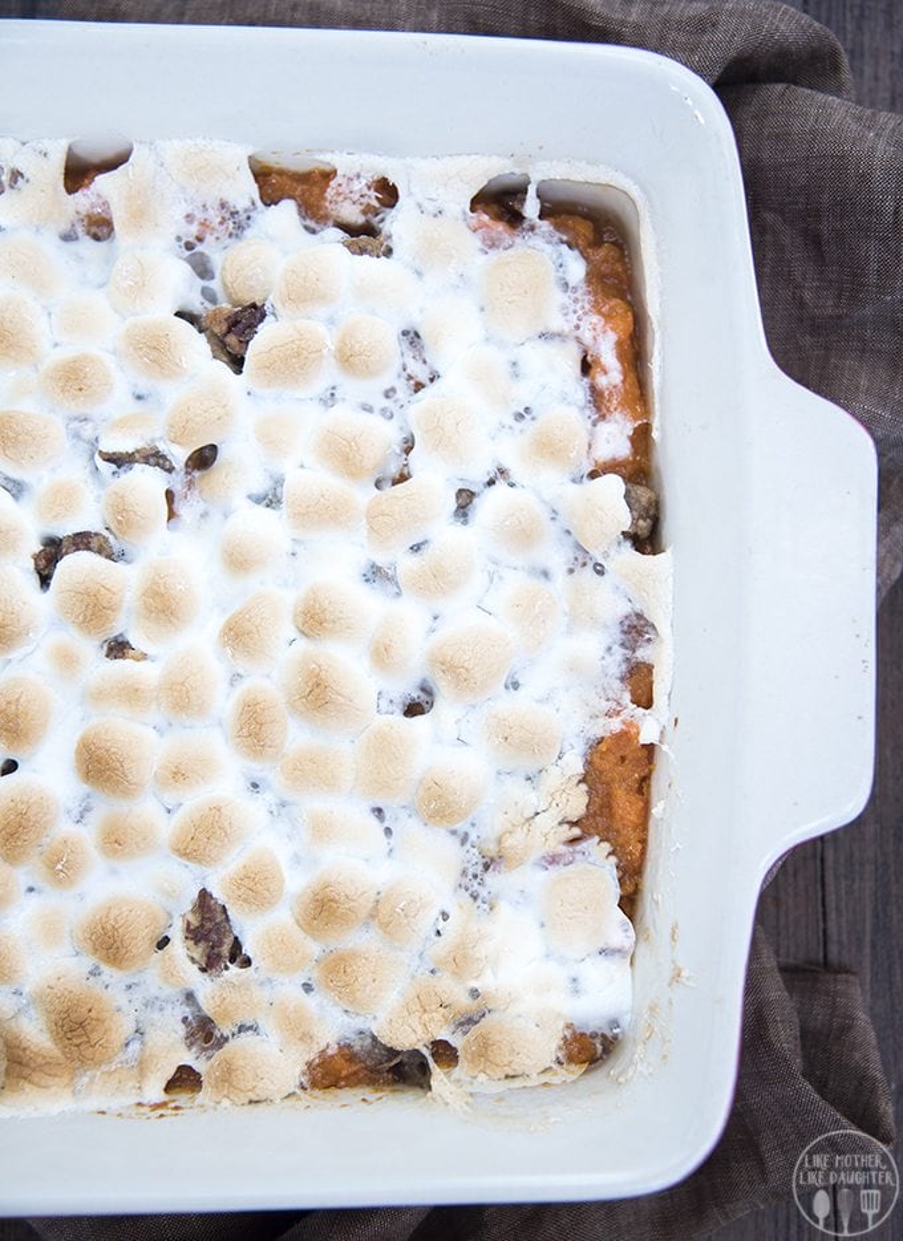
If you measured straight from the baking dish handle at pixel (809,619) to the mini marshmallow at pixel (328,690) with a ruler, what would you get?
98 mm
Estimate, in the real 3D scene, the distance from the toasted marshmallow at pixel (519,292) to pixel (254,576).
82 mm
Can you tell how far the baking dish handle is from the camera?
361 mm
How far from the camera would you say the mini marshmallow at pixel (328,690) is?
361 mm
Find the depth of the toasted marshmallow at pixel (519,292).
377 mm
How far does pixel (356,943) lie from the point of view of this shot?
368 mm
